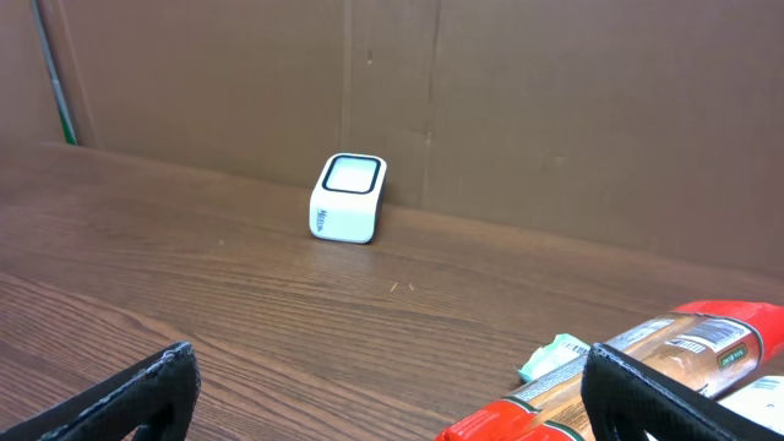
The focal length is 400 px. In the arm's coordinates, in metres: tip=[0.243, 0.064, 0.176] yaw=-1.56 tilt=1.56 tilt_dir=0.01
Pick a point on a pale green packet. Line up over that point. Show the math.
Pale green packet: at (567, 348)
Going straight down, the gripper lands: below the picture
Gap right in the picture ≈ 0.166 m
Gap up in the picture ≈ 0.193 m
Picture right, in the arm's axes = (cos(yaw), sin(yaw)) = (cos(-1.56), sin(-1.56)) = (0.011, -1.000)
Picture up, in the arm's axes = (-sin(yaw), cos(yaw)) = (1.000, 0.011)
Move = gap right * picture right + gap up * picture up = 0.166 * (0.011, -1.000) + 0.193 * (1.000, 0.011) = (0.195, -0.164) m
New position = tip + move = (0.243, 0.064) + (0.195, -0.164) = (0.438, -0.100) m
Length of the move = sqrt(0.195^2 + (-0.164)^2) = 0.255 m
Already lined up (within 0.02 m)? 0.255 >= 0.02, so no
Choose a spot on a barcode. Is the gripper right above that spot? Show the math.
Barcode: at (717, 332)
Going straight down, the gripper lands: below the picture
Gap right in the picture ≈ 0.245 m
Gap up in the picture ≈ 0.152 m
Picture right, in the arm's axes = (cos(yaw), sin(yaw)) = (cos(-1.56), sin(-1.56)) = (0.011, -1.000)
Picture up, in the arm's axes = (-sin(yaw), cos(yaw)) = (1.000, 0.011)
Move = gap right * picture right + gap up * picture up = 0.245 * (0.011, -1.000) + 0.152 * (1.000, 0.011) = (0.155, -0.243) m
New position = tip + move = (0.243, 0.064) + (0.155, -0.243) = (0.398, -0.179) m
Length of the move = sqrt(0.155^2 + (-0.243)^2) = 0.288 m
Lined up (within 0.02 m)? 0.288 >= 0.02, so no
